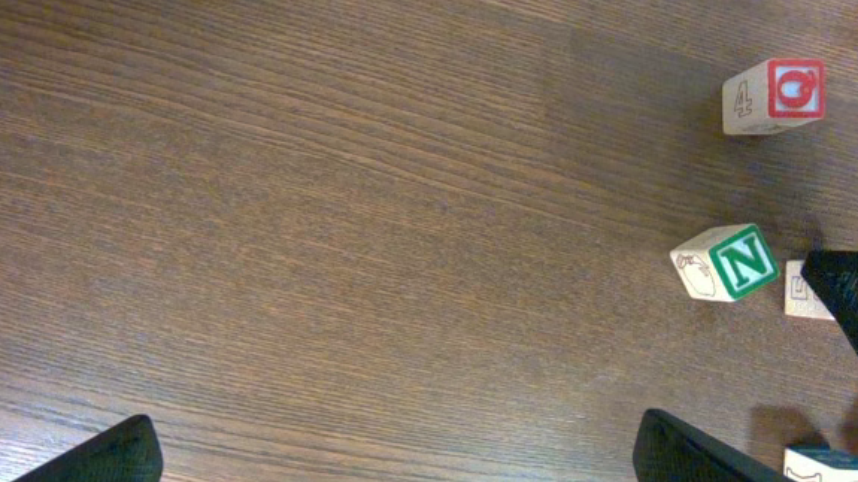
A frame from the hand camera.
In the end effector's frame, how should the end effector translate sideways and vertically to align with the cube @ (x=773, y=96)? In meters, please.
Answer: Right 0.186 m / up 0.044 m
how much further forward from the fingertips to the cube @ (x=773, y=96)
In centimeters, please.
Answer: ~18.2 cm
